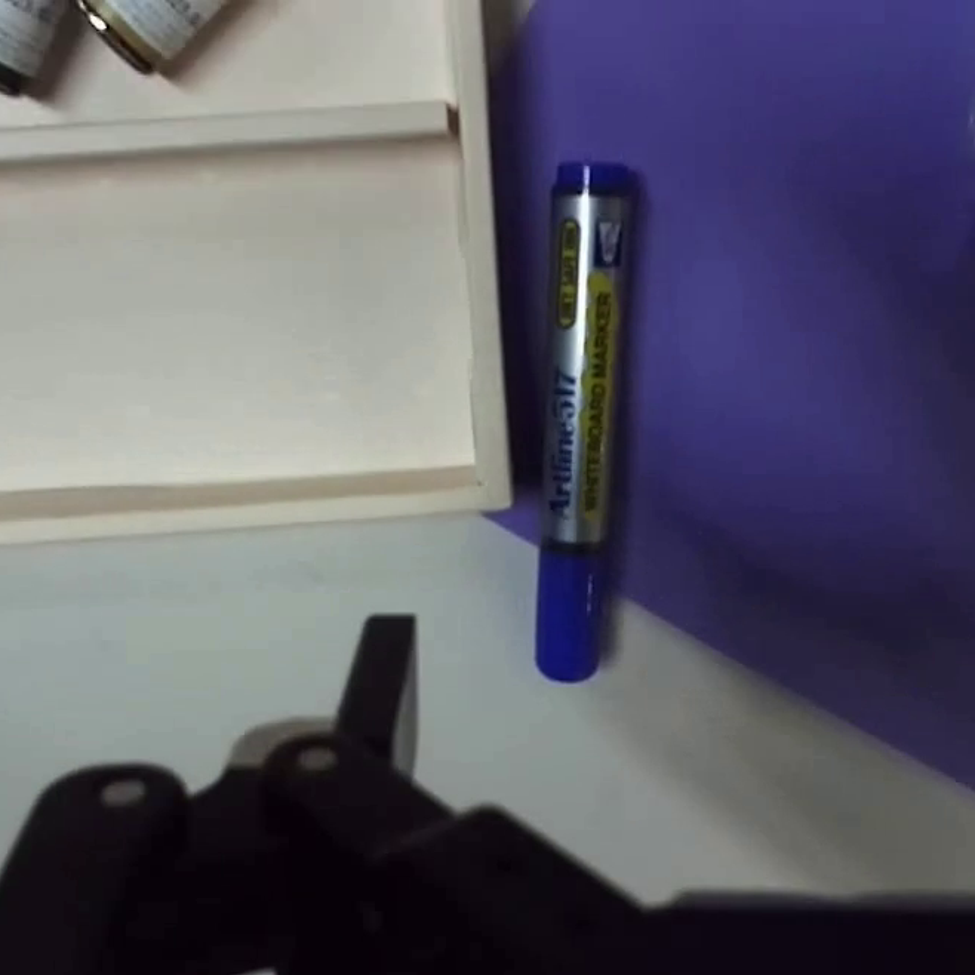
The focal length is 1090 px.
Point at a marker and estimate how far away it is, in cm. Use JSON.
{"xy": [584, 415], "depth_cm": 26.7}
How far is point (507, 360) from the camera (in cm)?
27.5
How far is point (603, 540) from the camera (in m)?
0.283
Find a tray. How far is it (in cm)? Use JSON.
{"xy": [120, 334], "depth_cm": 26.9}
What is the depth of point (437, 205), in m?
0.261
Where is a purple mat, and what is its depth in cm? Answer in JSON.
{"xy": [802, 372], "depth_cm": 27.7}
